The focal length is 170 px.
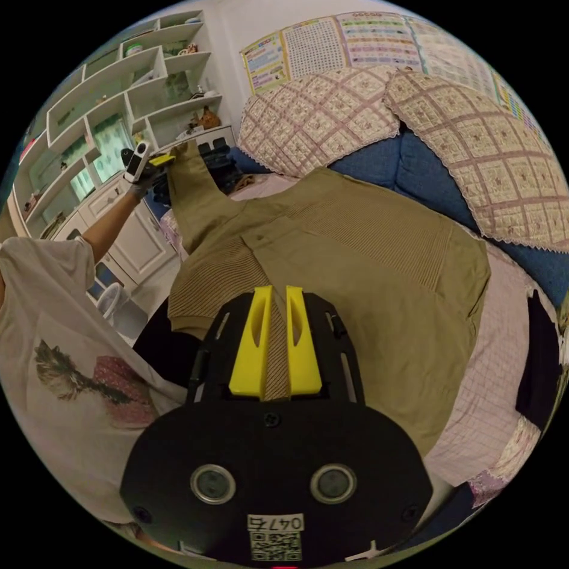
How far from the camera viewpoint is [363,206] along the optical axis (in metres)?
0.51

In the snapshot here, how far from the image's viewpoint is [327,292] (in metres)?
0.33

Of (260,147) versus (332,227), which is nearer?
(332,227)

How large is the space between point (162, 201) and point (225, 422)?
92.6 centimetres

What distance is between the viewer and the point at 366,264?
0.36m

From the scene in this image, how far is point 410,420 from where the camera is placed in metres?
0.17

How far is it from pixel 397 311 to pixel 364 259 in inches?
5.75

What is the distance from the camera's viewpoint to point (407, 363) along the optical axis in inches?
8.54

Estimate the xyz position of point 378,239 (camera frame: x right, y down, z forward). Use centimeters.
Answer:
(24.7, -11.9, 39.9)

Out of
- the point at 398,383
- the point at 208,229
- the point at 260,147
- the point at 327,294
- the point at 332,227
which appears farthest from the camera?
the point at 260,147

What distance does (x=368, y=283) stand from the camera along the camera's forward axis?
0.33m

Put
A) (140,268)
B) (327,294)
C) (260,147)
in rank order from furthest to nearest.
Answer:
(140,268)
(260,147)
(327,294)

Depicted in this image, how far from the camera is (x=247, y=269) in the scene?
1.309 ft

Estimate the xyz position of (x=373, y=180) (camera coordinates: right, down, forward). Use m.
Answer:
(0.377, -0.449, 0.591)

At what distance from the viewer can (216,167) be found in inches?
27.62

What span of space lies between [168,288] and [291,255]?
142.9 centimetres

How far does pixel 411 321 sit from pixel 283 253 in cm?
32.4

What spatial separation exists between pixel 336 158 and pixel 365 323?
0.71 m

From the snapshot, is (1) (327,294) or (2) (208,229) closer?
(1) (327,294)

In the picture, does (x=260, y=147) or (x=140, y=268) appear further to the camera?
(x=140, y=268)

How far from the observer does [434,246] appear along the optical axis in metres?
0.35

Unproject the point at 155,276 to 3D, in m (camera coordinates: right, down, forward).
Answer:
(-1.324, -0.098, 1.438)

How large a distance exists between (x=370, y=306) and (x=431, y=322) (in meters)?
0.13
